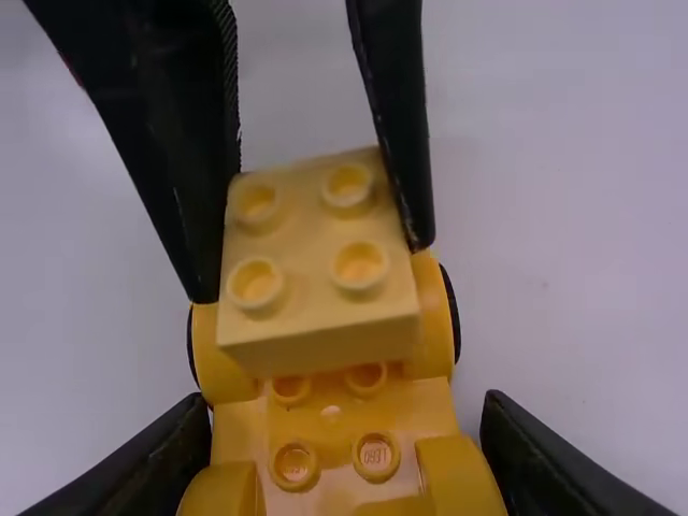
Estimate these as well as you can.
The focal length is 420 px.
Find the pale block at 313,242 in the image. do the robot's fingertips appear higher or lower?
lower

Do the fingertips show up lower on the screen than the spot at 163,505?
no

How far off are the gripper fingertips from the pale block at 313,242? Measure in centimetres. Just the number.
4.3

